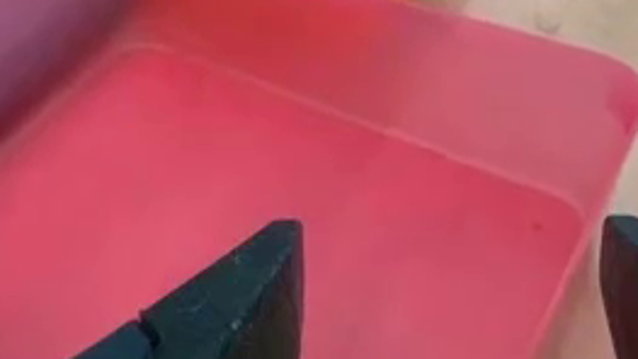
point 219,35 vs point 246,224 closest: Point 246,224
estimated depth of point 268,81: 0.354 m
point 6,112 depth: 0.347 m
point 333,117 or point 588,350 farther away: Point 333,117
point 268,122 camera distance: 0.342 m
